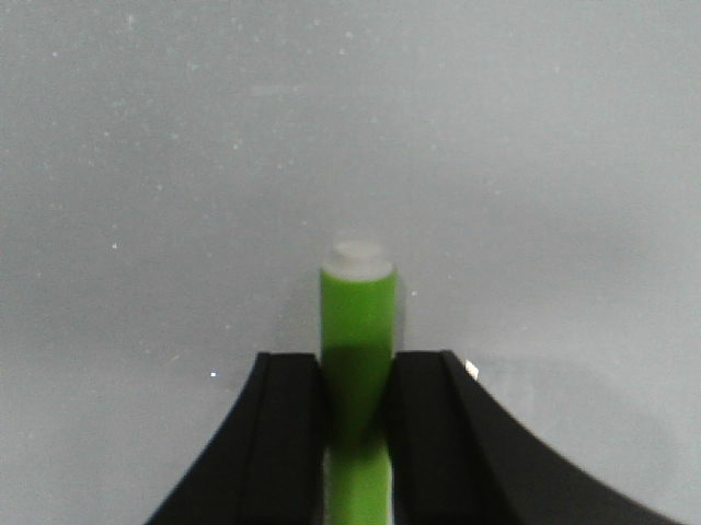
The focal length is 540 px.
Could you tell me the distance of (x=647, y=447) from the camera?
5.03 inches

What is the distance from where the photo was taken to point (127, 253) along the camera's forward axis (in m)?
0.114

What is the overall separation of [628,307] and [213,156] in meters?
0.095

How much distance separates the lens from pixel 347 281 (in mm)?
97

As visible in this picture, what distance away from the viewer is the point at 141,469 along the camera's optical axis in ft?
0.415

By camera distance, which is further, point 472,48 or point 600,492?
point 472,48

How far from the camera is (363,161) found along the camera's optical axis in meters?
0.111

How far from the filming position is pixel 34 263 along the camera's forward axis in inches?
4.51

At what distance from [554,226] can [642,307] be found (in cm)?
2.8

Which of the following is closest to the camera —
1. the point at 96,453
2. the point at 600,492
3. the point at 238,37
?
the point at 600,492

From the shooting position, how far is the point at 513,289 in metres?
0.118

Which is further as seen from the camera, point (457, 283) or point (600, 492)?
point (457, 283)

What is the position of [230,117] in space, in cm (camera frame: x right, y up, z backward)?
(-2.3, 2.7, -10.8)

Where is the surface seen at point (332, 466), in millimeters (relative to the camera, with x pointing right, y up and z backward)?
(-3, -45, -113)

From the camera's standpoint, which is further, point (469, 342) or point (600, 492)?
point (469, 342)

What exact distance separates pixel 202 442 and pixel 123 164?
0.065 metres

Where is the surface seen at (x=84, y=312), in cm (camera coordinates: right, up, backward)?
(-5.7, -1.4, -11.7)

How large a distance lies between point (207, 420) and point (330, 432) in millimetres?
32

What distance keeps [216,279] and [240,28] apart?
5.1 centimetres

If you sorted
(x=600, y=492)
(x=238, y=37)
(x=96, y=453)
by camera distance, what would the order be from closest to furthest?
1. (x=600, y=492)
2. (x=238, y=37)
3. (x=96, y=453)

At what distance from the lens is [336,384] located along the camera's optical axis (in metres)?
0.105

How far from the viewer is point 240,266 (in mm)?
116

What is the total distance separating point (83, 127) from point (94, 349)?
0.048 metres
